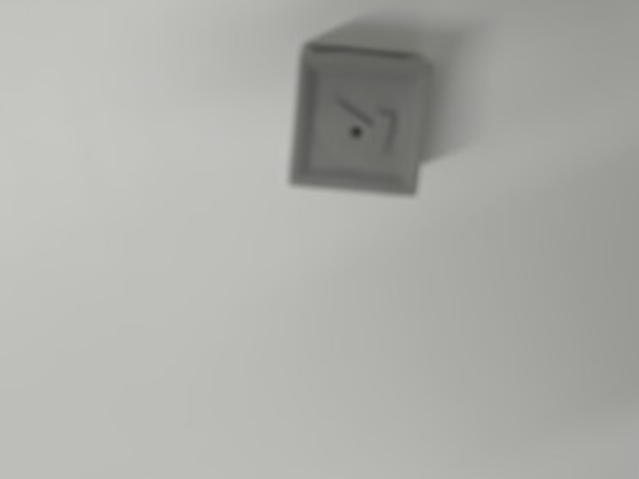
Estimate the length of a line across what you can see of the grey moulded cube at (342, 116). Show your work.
Actual span ≈ 5.2 cm
Edge pixels: (298, 113), (425, 124)
Span in pixels = √((425 - 298)² + (124 - 113)²) = 127 px
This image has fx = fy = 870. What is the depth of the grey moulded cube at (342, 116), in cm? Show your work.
Distance = focal length · actual span / span in pixels = 870 · 5.2 / 127 = 35.6 cm
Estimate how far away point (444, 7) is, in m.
0.392
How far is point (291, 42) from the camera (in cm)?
39.7
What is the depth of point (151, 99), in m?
0.406
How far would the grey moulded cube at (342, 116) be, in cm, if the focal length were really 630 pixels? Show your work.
Distance = focal length · actual span / span in pixels = 630 · 5.2 / 127 = 25.8 cm
